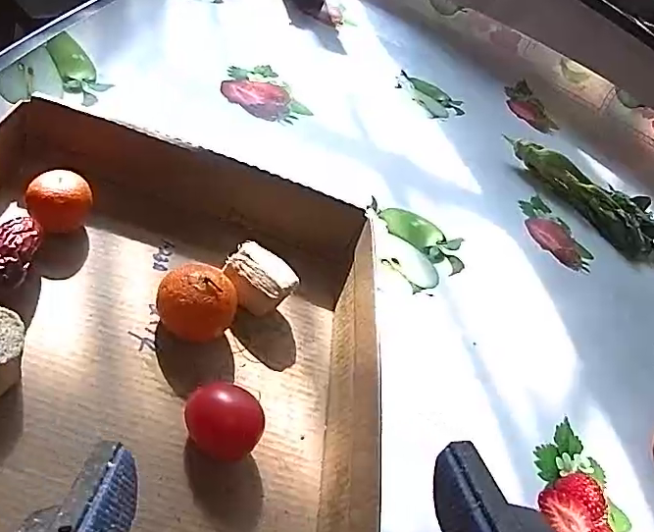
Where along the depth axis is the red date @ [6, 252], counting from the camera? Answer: 22.8 cm
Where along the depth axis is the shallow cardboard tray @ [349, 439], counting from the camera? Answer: 24.4 cm
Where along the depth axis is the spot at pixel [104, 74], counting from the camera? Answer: 39.3 cm
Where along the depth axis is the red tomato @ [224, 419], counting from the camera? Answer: 21.9 cm
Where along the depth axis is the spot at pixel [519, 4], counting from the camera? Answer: 122.5 cm
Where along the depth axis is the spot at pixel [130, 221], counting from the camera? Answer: 30.1 cm
